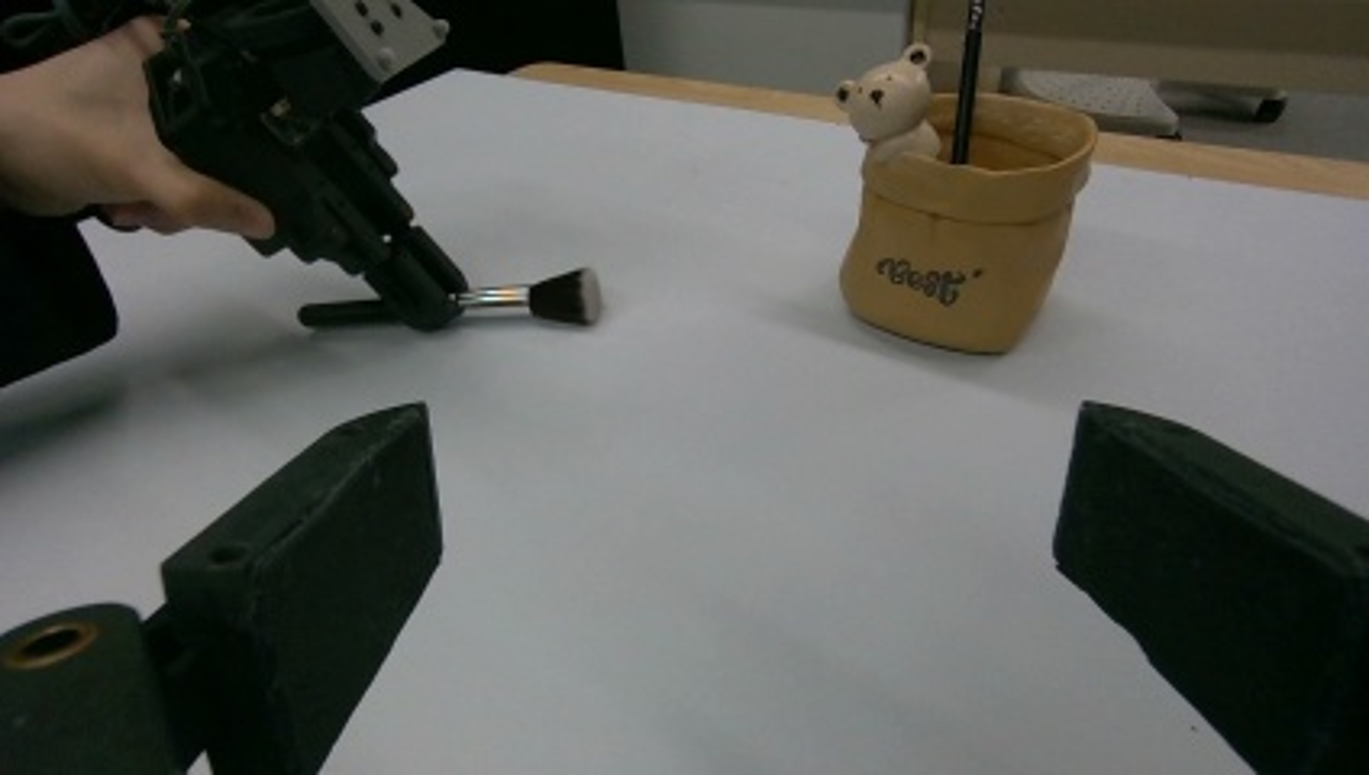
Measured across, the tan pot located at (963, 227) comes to 7.2 cm.
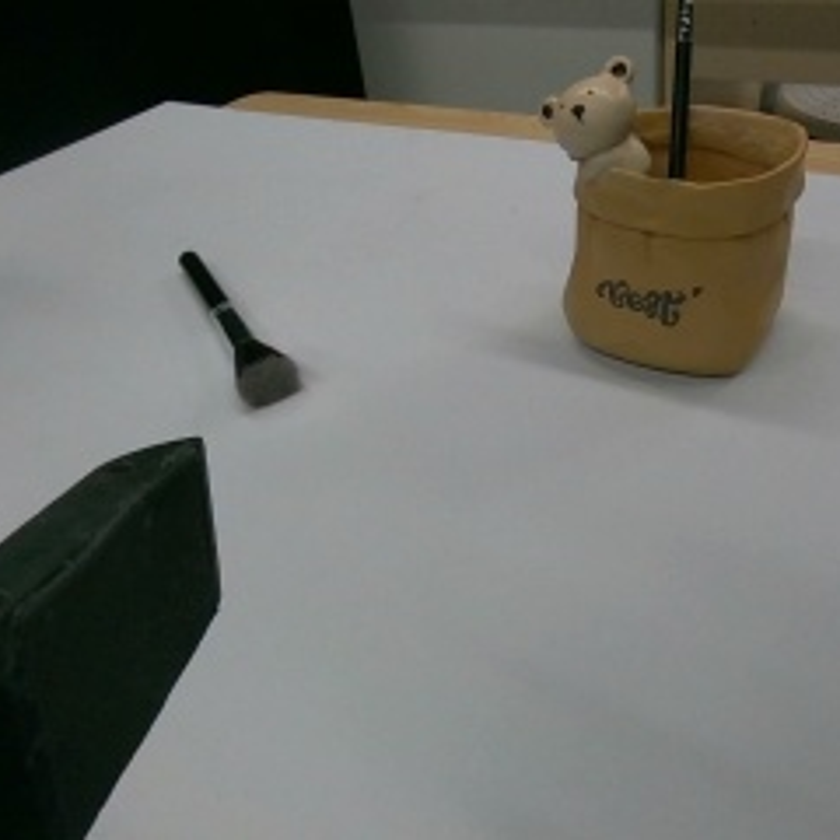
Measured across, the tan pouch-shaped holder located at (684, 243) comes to 7.2 cm.
